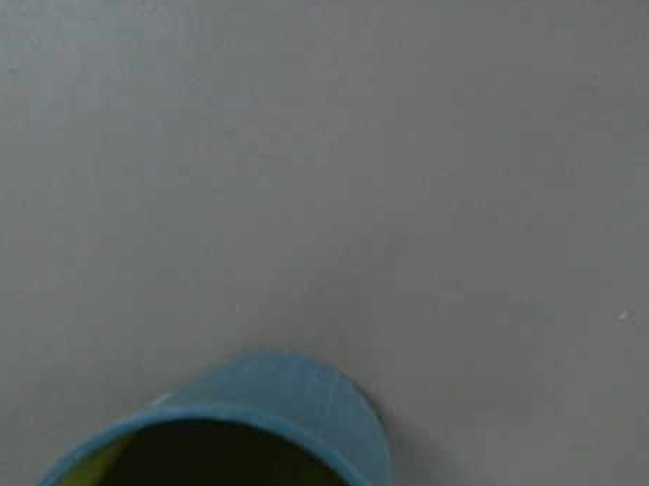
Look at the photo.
(1) If I'm looking through this camera, how far away is the surface at <552, 56>? (in cm) Just the number.
Solution: 21.8
(2) How far away does the surface at <574, 203> sit from the point where this was shot? (in cm) Just the number.
Solution: 21.6
(3) In terms of distance to the camera, which is greater: the surface at <241, 406> or the surface at <248, 248>?
Solution: surface at <248, 248>
(4) Work out how far the surface at <574, 203> is from the surface at <601, 321>. (in cm) Just the number.
Solution: 3.9
(5) Please give distance of the surface at <552, 56> from the surface at <26, 265>. (in cm) Just the number.
Solution: 19.3
